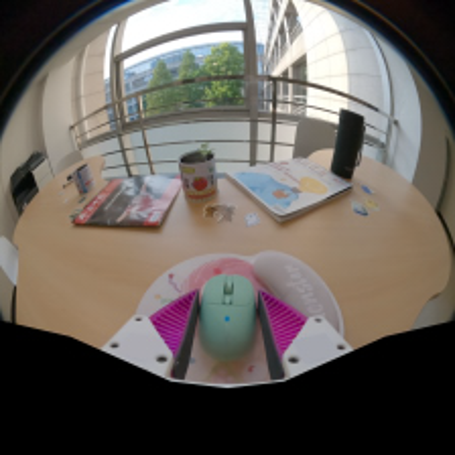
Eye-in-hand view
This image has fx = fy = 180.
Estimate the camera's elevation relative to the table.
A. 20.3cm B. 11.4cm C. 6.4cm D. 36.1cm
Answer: A
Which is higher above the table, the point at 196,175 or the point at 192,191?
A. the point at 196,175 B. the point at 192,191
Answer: A
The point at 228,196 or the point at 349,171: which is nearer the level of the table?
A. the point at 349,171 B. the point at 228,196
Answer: B
